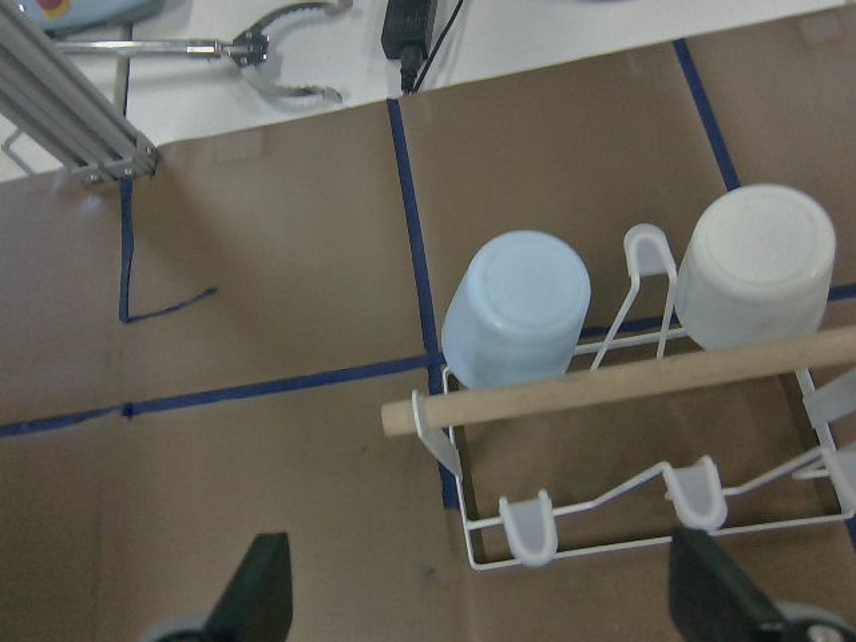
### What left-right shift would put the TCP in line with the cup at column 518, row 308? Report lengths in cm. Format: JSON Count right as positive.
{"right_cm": 2.7}

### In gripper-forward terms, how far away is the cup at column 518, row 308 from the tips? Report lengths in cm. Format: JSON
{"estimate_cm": 12.6}

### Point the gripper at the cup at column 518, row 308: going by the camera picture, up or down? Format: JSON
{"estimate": "up"}

